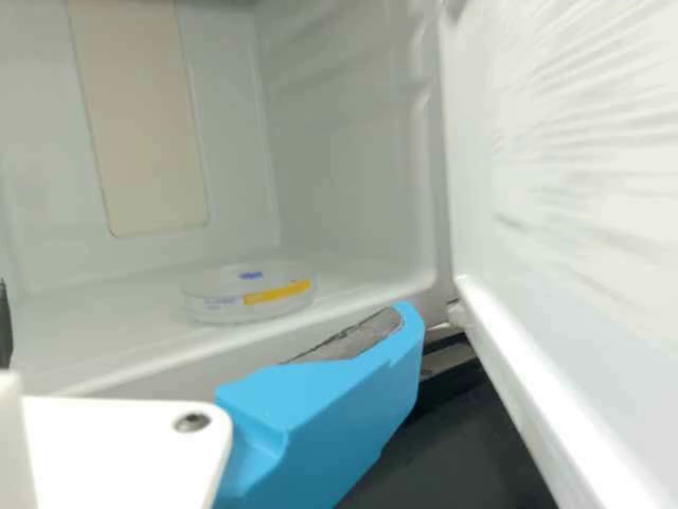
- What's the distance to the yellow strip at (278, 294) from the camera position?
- ~35.7 centimetres
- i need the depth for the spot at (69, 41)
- ~45.4 centimetres
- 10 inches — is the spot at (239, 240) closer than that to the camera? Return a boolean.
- false
